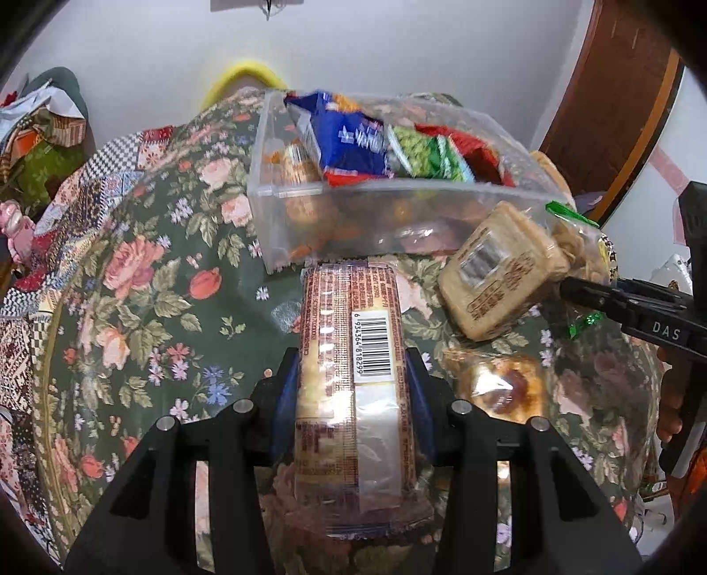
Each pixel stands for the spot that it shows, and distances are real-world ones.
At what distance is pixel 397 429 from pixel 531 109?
2.334 meters

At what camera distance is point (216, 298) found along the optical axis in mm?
178

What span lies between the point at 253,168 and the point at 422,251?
138 mm

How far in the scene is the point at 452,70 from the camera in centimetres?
112.5

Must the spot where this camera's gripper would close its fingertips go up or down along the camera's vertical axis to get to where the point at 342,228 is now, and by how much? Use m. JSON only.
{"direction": "up", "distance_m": 0.071}

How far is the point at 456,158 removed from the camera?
19.5cm

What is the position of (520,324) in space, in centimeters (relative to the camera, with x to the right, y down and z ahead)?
(12.5, 2.9, 17.5)

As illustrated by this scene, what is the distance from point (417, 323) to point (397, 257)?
0.183ft

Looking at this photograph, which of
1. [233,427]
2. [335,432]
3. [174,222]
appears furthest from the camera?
[174,222]

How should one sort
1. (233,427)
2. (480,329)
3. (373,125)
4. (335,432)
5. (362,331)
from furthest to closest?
(373,125) > (480,329) > (362,331) > (335,432) > (233,427)

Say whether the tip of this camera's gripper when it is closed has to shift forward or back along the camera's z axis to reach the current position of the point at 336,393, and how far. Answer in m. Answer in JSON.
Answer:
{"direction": "back", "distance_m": 0.038}

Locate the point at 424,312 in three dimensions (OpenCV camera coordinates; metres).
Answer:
(0.047, 0.018, 0.176)

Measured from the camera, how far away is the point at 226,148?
0.846 ft

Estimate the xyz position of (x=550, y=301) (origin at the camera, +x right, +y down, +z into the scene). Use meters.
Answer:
(0.171, 0.014, 0.192)

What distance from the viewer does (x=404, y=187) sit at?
145 millimetres

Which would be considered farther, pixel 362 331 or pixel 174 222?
pixel 174 222

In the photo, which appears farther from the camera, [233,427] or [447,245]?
[447,245]

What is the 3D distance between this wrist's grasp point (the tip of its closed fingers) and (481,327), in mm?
77

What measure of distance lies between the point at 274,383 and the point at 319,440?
2.6 cm

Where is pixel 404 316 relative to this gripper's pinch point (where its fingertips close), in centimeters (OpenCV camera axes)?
(3.3, -1.5, 4.2)

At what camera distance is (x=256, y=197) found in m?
0.128

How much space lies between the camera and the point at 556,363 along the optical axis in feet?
0.519

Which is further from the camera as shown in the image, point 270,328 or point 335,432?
point 270,328

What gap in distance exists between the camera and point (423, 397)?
0.083 meters

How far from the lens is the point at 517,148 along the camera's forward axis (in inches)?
8.66

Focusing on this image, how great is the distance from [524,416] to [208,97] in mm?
1488

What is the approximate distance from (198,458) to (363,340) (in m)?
0.074
